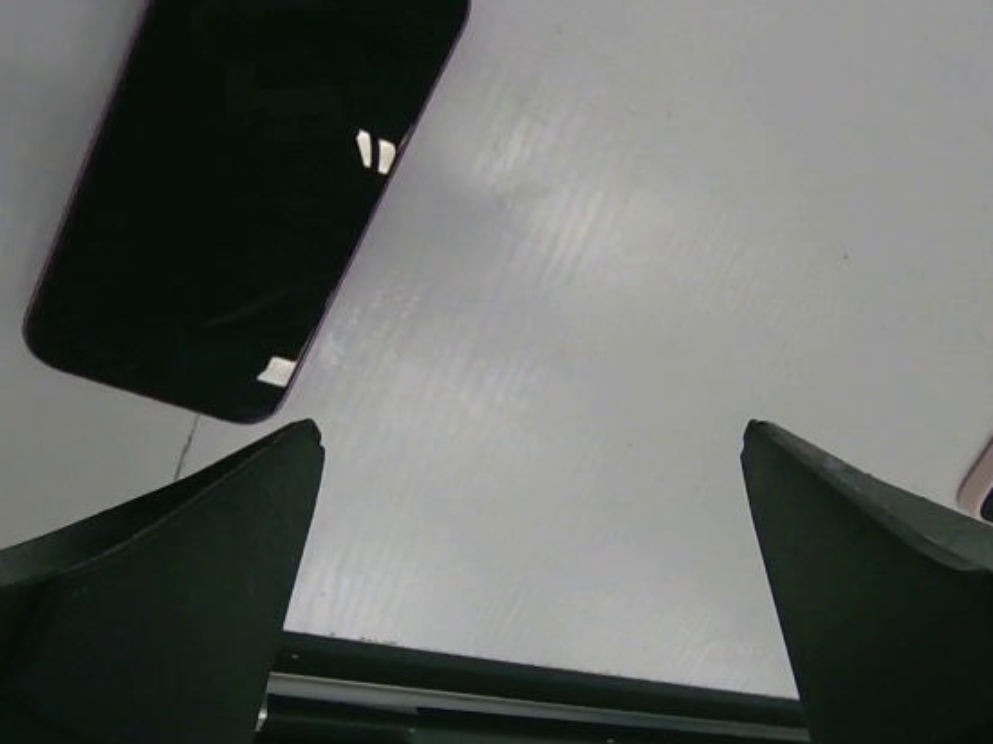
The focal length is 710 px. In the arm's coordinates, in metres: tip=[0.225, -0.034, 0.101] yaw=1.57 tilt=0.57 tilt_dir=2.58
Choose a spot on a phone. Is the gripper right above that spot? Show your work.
Phone: at (295, 40)
Going straight down, the gripper lands at: (443, 301)
Offset right in the picture ≈ -0.036 m
Offset up in the picture ≈ 0.077 m
Picture right, in the arm's axes = (cos(yaw), sin(yaw)) = (cos(1.57), sin(1.57)) = (0.001, 1.000)
Picture up, in the arm's axes = (-sin(yaw), cos(yaw)) = (-1.000, 0.001)
Move = offset right * picture right + offset up * picture up = -0.036 * (0.001, 1.000) + 0.077 * (-1.000, 0.001) = (-0.077, -0.036) m
Goal = tip + move = (0.225, -0.034) + (-0.077, -0.036) = (0.148, -0.070) m
Distance to move = sqrt((-0.077)^2 + (-0.036)^2) = 0.085 m
Lined up (within 0.02 m)? 0.085 >= 0.02, so no
